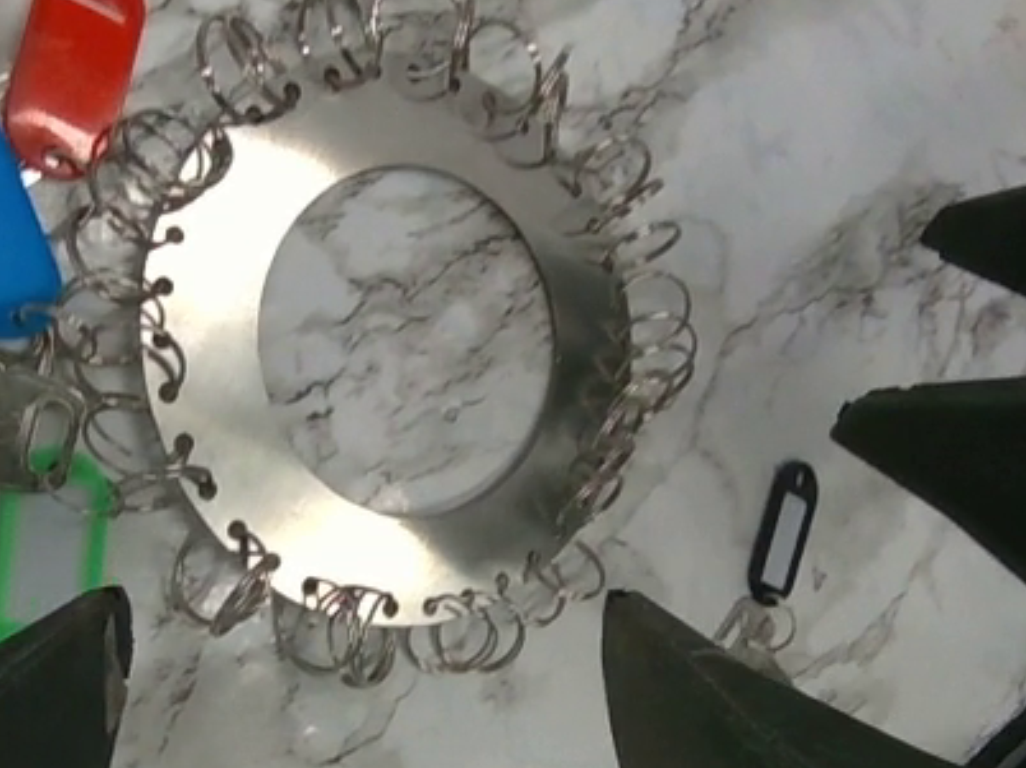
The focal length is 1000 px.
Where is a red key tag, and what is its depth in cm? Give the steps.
Position in the image: (82, 29)
Opposite edges: (20, 46), (128, 77)
Span in the image = √((128 − 20)² + (77 − 46)²) = 112 px
Physical span ≈ 2.2 cm
Depth = focal length × physical span ÷ span in the image = 1000 × 2.2 ÷ 112 = 19.6 cm
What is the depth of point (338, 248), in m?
0.240
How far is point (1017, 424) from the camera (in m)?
0.184
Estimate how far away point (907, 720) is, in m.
0.365
